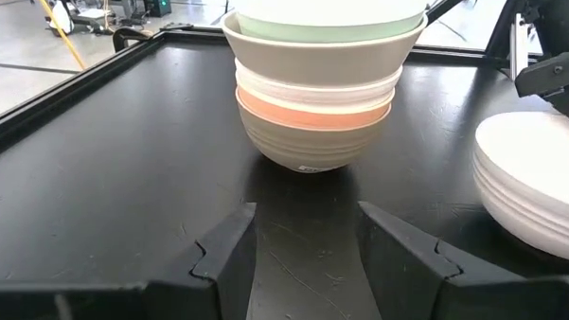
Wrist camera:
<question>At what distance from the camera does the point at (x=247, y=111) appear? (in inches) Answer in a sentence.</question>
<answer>The distance from the camera to the point at (x=247, y=111) is 10.3 inches.</answer>
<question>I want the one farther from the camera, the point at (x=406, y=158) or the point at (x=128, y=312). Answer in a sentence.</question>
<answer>Of the two, the point at (x=406, y=158) and the point at (x=128, y=312), the farther is the point at (x=406, y=158).</answer>
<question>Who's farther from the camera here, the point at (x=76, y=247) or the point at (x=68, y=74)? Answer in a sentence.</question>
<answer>Of the point at (x=76, y=247) and the point at (x=68, y=74), the one with the larger depth is the point at (x=68, y=74).</answer>
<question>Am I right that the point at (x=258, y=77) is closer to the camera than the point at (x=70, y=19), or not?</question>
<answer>yes</answer>
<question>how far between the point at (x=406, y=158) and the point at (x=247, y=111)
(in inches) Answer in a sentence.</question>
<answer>The straight-line distance between the point at (x=406, y=158) and the point at (x=247, y=111) is 7.9 inches.</answer>
